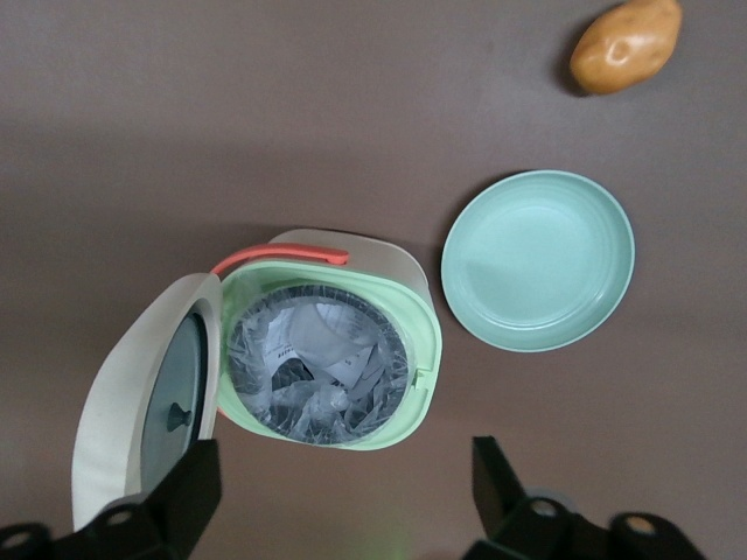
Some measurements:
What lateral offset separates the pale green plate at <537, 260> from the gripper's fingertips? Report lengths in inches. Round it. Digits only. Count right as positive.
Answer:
7
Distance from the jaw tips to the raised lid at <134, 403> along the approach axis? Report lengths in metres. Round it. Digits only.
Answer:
0.05
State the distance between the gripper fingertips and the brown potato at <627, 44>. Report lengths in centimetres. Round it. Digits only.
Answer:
40
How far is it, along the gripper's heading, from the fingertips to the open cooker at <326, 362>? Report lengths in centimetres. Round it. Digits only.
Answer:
18
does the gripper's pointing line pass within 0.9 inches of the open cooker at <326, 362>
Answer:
no
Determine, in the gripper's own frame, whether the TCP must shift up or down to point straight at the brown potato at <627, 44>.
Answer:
up
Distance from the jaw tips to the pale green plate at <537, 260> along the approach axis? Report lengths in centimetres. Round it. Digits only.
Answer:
34
